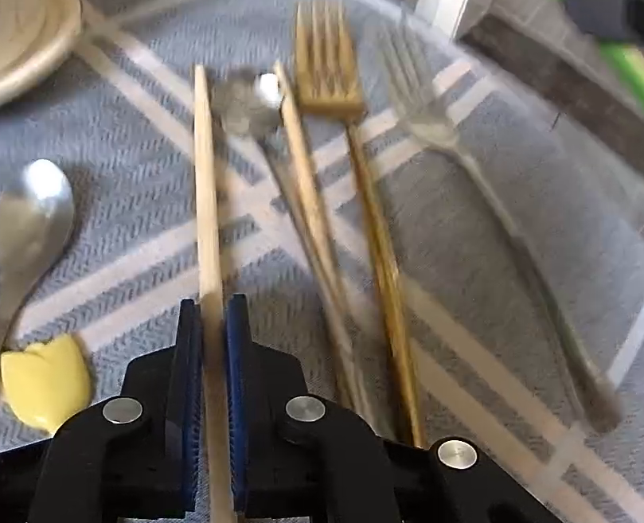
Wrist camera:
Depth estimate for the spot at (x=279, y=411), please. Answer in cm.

8.3

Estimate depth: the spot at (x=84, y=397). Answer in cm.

11.6

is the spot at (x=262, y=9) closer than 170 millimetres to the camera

no

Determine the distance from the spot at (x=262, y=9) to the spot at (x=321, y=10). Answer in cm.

2.9

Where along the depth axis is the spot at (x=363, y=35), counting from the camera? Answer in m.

0.211

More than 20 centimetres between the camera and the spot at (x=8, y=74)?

no

